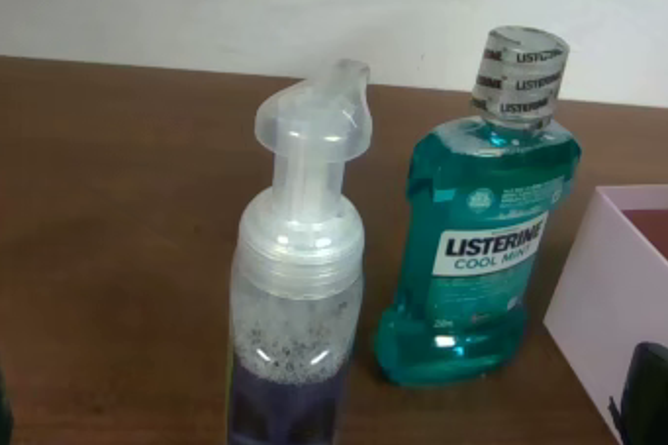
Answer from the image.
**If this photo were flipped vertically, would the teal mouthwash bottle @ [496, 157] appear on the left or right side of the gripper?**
Right

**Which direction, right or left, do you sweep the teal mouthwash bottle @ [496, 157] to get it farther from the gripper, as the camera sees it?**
Right

